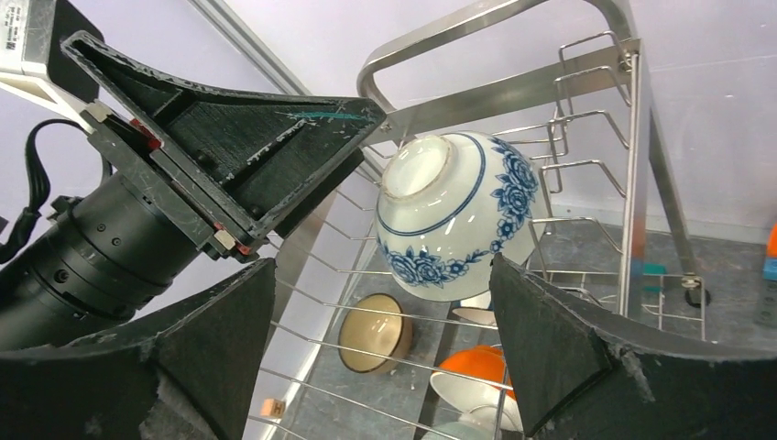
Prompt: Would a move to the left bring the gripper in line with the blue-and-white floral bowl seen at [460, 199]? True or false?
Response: False.

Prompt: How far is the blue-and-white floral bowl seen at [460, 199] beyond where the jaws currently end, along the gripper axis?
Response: 6.1 cm.

